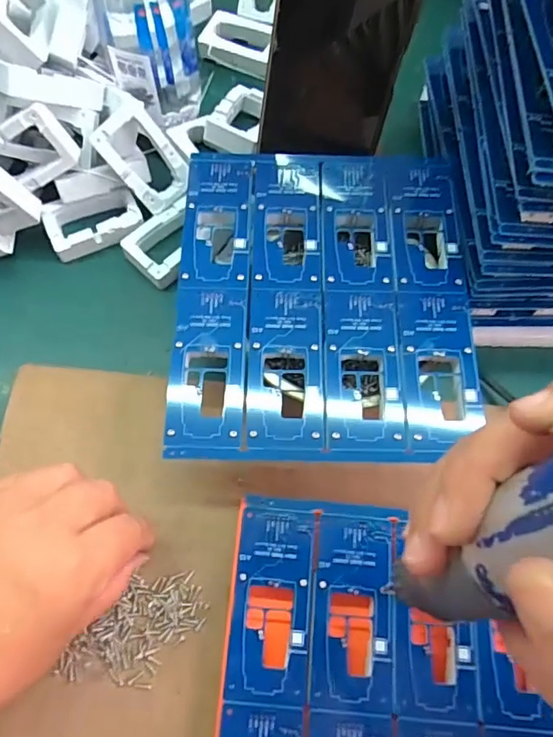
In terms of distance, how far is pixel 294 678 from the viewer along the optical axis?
25.1cm

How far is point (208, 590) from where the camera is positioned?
0.921ft

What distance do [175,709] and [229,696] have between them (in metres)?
0.04

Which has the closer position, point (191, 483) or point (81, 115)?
point (191, 483)

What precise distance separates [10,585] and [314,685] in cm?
14.8

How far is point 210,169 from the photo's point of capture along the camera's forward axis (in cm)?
31.9

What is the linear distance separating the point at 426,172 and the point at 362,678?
0.933ft

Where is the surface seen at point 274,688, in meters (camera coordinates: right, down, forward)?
(-0.001, 0.153, 0.250)

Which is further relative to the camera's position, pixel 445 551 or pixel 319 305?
pixel 319 305

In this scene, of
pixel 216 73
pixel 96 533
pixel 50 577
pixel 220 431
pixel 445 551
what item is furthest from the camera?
pixel 216 73

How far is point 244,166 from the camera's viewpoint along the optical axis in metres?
0.32

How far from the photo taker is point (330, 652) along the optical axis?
0.837 feet

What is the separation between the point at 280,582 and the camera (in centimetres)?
26.6

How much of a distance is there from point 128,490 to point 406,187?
0.798ft

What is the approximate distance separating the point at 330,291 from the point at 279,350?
1.81 inches

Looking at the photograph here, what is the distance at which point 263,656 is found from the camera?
0.25 m

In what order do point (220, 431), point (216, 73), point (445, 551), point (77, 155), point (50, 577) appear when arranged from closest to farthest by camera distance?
point (445, 551) → point (50, 577) → point (220, 431) → point (77, 155) → point (216, 73)

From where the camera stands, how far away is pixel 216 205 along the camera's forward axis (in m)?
0.31

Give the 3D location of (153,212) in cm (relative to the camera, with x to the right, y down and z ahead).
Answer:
(-8.4, -10.6, 35.5)

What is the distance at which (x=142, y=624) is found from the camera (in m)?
0.27

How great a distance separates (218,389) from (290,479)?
7.4 cm

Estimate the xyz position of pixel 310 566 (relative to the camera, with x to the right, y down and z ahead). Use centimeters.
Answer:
(1.8, 10.2, 26.9)
